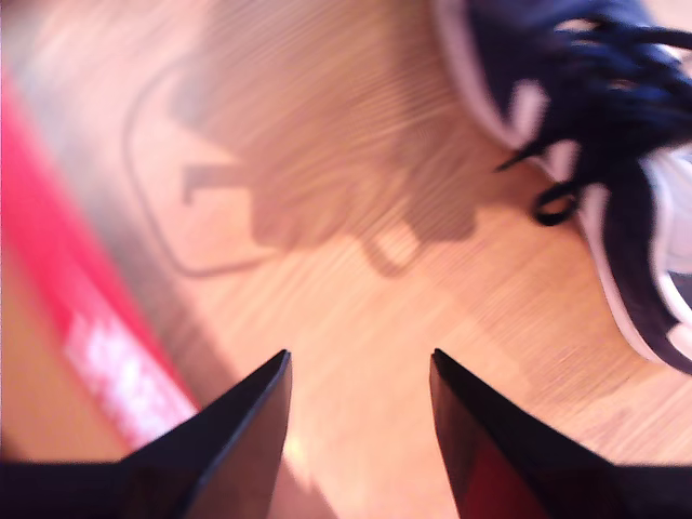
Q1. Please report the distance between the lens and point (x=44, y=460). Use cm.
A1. 26.3

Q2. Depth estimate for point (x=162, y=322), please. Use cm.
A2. 27.4

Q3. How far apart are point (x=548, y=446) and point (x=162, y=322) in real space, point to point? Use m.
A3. 0.235

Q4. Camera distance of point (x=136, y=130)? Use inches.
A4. 10.8

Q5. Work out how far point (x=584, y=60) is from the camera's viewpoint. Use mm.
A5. 214

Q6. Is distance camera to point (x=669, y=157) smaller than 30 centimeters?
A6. yep

